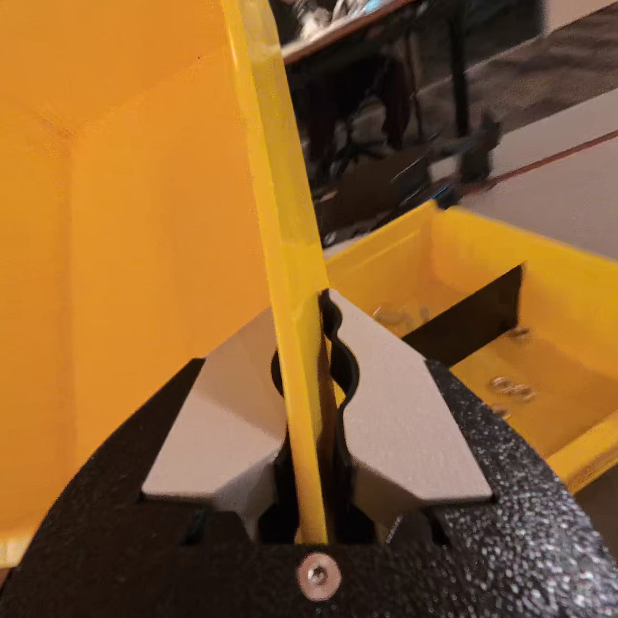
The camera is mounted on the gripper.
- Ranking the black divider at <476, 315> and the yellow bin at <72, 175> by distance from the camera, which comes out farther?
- the black divider
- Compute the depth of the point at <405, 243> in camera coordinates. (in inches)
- 17.0 inches
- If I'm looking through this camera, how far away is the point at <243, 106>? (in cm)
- 10.5 centimetres
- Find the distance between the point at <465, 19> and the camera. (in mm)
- 3370 millimetres
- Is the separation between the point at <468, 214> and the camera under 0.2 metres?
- no
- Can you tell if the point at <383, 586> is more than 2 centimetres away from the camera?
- yes
